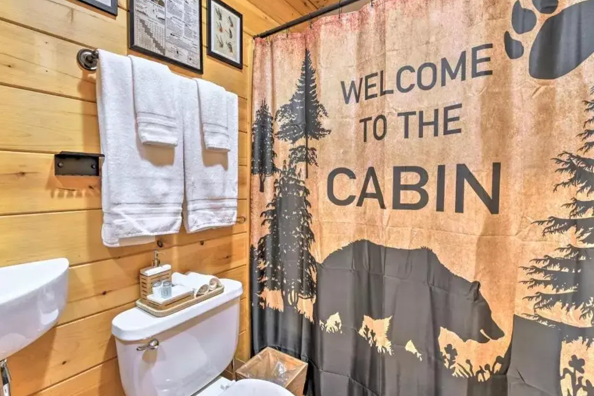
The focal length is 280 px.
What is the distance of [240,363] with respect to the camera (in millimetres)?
1509

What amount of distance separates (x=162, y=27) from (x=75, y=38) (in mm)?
320

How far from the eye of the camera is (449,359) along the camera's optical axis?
3.50ft

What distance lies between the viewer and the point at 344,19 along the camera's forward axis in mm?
1216

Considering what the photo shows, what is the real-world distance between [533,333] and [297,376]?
909 millimetres

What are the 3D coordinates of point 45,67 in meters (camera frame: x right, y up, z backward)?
(-0.74, 0.38, -0.78)

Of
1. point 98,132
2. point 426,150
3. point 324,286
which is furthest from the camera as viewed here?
point 324,286

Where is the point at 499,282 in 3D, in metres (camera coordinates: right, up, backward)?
(0.66, -0.28, -0.98)

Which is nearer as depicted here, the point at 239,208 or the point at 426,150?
the point at 426,150

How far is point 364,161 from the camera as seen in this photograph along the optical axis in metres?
1.20

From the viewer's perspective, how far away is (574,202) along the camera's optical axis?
866 mm

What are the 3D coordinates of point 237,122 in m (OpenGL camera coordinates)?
(-0.28, 0.35, -1.30)

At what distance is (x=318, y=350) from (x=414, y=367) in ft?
1.39

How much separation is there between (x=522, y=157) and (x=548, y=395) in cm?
75

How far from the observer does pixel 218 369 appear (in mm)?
1124

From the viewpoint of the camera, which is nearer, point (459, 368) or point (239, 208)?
point (459, 368)

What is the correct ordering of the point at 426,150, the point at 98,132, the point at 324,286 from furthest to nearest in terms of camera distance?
the point at 324,286 > the point at 426,150 > the point at 98,132

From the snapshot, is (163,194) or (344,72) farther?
(344,72)

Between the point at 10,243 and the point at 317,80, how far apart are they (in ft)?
4.09

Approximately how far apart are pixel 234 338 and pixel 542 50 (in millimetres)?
1471

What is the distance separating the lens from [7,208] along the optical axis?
737mm

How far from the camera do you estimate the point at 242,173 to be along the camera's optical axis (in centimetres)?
148

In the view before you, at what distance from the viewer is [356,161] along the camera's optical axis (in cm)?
122
